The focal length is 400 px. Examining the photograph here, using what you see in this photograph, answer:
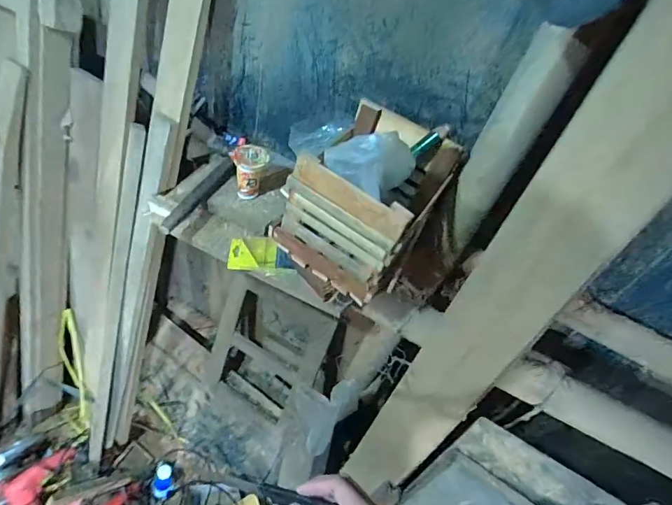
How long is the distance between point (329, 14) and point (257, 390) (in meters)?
1.168

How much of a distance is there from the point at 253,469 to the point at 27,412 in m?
0.767

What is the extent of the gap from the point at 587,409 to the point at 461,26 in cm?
65.0

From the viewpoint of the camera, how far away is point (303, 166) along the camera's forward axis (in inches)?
21.28

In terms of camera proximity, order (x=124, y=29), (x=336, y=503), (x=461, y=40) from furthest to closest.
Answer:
(x=124, y=29)
(x=461, y=40)
(x=336, y=503)

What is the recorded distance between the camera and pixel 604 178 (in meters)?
0.444

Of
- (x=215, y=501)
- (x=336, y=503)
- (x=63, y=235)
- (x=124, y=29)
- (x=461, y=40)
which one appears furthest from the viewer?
(x=215, y=501)

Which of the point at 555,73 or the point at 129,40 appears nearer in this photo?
the point at 555,73

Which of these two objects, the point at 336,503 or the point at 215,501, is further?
the point at 215,501

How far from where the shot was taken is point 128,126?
0.820 m

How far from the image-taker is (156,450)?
1350 mm

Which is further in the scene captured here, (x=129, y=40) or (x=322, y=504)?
(x=129, y=40)

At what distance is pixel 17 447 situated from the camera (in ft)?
3.641

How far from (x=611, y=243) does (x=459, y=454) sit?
19.32 inches

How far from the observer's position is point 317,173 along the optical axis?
53.8cm

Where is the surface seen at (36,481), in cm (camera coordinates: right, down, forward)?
(-83.3, 63.5, 103.0)

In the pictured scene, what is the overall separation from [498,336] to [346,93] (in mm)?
495

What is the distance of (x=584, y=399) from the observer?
721mm

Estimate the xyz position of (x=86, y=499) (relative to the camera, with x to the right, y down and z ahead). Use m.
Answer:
(-0.729, 0.717, 1.096)

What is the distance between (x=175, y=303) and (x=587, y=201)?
56.08 inches

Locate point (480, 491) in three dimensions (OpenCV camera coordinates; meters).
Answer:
(0.257, 0.436, 0.773)

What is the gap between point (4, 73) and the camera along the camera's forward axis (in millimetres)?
761
